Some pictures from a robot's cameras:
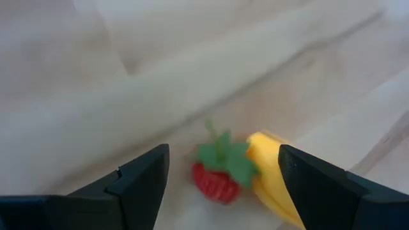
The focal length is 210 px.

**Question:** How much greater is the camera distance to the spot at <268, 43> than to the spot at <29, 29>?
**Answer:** 2 in

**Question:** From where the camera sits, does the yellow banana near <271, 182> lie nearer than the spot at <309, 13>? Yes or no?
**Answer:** Yes

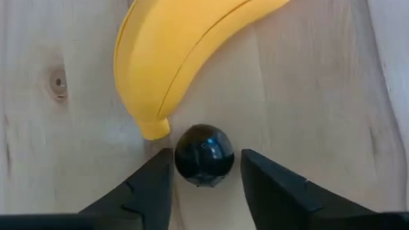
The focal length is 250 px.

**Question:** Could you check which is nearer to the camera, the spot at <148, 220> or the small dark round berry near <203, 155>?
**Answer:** The spot at <148, 220>

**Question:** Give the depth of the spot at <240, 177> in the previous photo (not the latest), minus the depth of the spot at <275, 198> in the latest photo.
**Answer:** 1 in

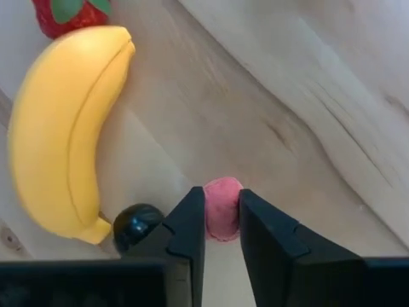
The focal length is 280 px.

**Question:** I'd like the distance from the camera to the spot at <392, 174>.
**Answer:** 5 in

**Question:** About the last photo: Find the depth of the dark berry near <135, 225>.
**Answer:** 5 in

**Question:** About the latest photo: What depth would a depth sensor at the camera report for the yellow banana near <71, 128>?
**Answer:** 4 in

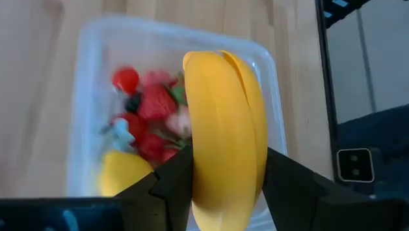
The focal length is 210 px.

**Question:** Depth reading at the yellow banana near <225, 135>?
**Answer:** 3 in

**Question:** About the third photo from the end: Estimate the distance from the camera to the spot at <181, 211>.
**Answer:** 4 in

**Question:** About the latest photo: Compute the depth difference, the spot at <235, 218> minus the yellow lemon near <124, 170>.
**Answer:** -3 in

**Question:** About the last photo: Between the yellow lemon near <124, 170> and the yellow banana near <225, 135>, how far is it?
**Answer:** 5 in

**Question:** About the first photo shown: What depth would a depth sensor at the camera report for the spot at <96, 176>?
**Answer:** 4 in

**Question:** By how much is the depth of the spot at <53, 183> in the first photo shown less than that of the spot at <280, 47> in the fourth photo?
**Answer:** 9 in

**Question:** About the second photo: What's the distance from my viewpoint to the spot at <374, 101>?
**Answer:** 5 in

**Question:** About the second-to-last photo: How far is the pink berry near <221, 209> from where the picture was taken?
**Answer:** 4 in

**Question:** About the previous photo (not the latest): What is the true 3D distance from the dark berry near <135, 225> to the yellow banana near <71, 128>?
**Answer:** 2 in

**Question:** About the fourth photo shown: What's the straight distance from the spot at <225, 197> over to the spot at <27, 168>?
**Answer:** 7 in

